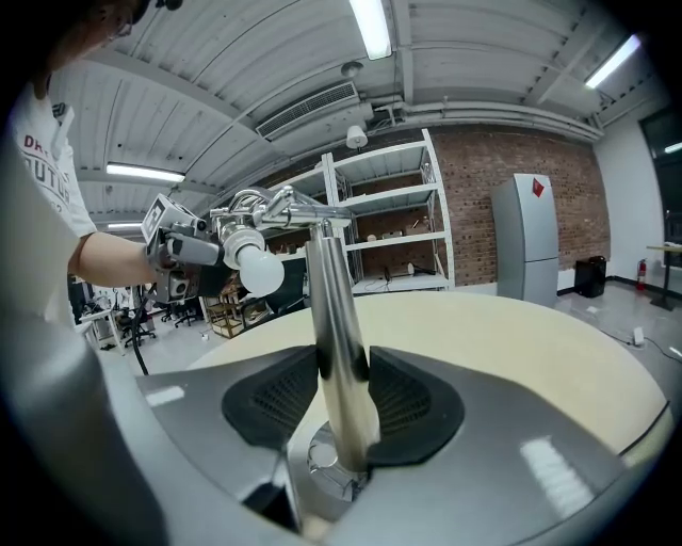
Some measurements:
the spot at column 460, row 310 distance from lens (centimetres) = 42
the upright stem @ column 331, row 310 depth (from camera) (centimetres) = 8
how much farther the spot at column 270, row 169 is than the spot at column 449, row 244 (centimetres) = 94
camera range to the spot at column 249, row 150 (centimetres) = 186
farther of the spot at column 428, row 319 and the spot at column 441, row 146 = spot at column 441, row 146
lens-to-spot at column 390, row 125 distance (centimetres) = 145
